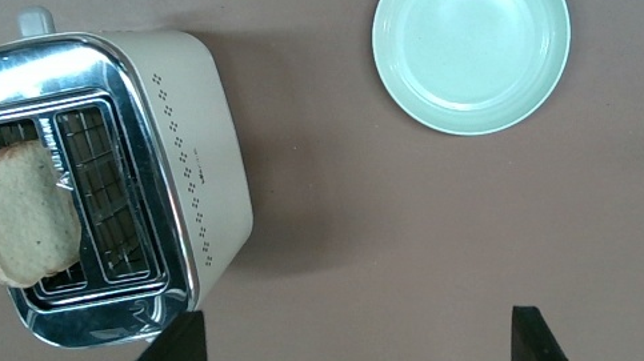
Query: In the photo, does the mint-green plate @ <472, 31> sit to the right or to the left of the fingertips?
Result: right
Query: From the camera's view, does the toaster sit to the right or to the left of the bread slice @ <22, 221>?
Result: right
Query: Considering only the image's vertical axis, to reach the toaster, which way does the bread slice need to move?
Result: up
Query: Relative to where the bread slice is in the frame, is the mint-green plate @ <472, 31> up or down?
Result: up
